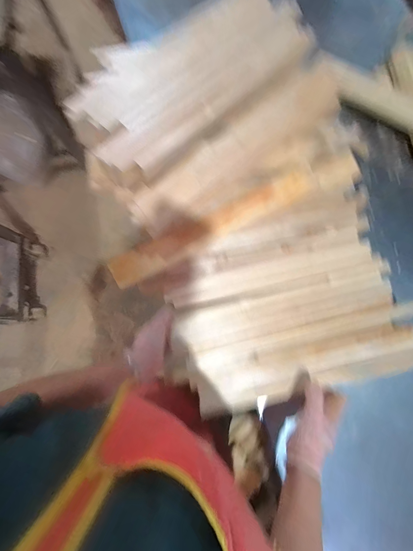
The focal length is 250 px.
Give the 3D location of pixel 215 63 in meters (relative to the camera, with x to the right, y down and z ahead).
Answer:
(0.017, -0.429, 0.499)

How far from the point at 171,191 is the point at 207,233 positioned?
11.4 cm

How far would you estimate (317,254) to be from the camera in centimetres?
56.9

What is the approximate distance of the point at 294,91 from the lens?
52.5cm

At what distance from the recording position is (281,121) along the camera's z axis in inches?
21.00

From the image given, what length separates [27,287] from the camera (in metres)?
1.350

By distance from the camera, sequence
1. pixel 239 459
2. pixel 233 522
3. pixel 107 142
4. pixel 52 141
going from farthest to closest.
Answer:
pixel 52 141
pixel 239 459
pixel 107 142
pixel 233 522

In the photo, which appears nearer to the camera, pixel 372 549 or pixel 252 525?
pixel 252 525

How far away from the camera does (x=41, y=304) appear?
1.392 meters

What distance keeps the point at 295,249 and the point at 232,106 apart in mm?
329

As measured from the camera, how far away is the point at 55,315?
139.9 cm

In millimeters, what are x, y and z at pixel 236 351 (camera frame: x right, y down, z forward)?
(64, 160, 521)

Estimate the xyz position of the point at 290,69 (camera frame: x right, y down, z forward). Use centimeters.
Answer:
(17.8, -43.8, 52.3)

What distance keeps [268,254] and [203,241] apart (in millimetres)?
157

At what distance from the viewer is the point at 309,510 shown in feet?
1.203

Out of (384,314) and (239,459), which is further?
(239,459)

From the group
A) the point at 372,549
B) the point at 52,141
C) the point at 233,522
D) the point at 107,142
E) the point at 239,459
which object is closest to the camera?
the point at 233,522

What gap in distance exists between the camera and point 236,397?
0.505 metres

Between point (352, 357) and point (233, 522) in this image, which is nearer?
point (233, 522)

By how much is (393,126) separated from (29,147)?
1624 mm

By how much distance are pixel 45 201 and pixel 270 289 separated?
5.500ft

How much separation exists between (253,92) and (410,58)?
60.8 cm

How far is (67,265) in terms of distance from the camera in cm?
144.1
